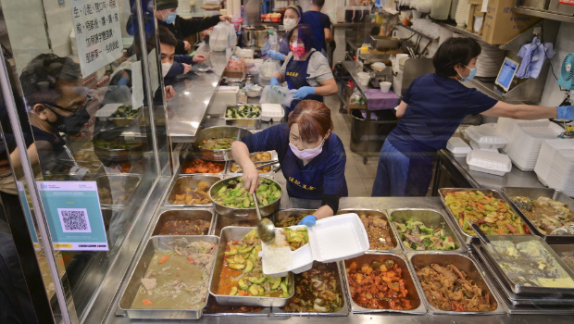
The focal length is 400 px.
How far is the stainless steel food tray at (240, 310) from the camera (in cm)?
183.3
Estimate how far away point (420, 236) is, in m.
2.502
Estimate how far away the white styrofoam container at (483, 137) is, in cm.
362.7
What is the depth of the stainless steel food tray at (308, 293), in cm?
183.1
